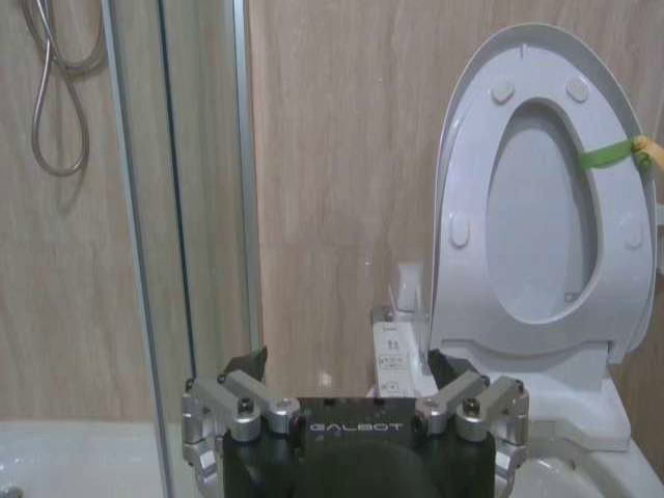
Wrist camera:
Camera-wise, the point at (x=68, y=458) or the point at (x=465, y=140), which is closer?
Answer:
The point at (x=465, y=140).
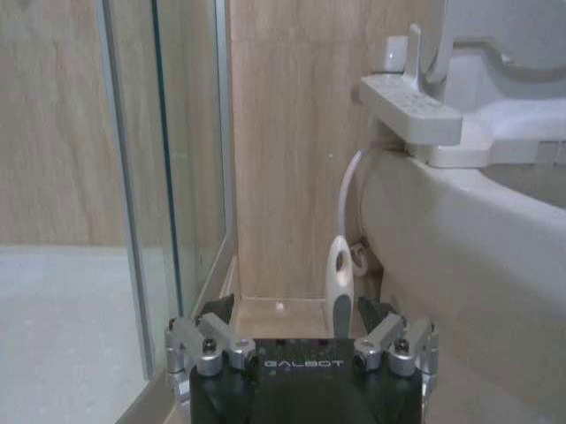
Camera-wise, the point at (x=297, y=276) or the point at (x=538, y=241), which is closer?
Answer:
The point at (x=538, y=241).
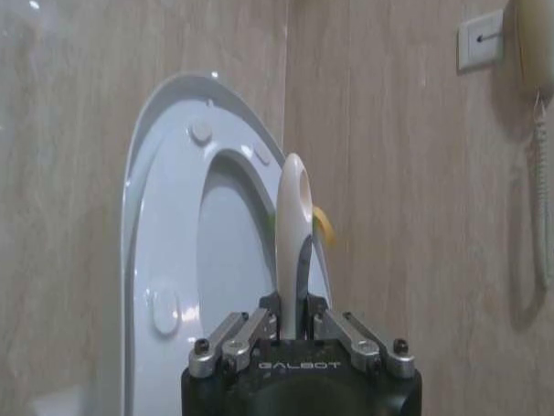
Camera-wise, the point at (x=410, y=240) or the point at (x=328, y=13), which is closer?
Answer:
The point at (x=410, y=240).
